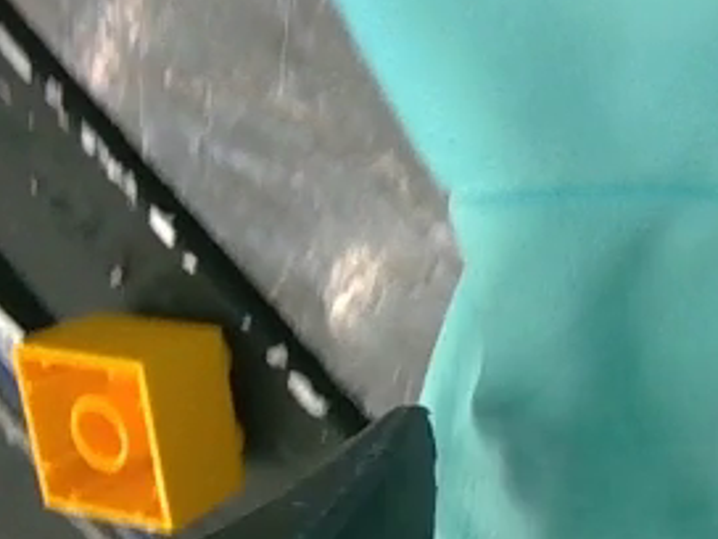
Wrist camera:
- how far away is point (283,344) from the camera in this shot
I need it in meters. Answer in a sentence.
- Point (283,344) sits about 0.217 meters away.
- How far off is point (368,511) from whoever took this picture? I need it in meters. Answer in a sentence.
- I'd say 0.113 meters.
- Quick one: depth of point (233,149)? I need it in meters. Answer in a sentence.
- I'd say 0.211 meters.
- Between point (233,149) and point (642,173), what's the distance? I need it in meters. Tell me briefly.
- 0.081 meters
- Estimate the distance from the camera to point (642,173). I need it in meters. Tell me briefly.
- 0.156 meters.
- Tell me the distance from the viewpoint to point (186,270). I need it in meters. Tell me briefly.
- Roughly 0.225 meters from the viewpoint.
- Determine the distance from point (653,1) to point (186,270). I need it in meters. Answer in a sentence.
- I'd say 0.109 meters.
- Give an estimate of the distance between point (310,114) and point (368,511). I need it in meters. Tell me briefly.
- Estimated: 0.099 meters.
